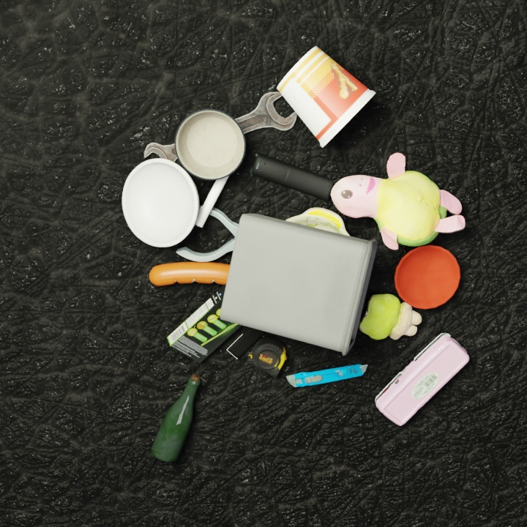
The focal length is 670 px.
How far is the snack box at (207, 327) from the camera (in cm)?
122.3
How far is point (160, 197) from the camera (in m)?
1.13
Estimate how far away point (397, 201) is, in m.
1.13
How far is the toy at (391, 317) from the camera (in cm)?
125.9
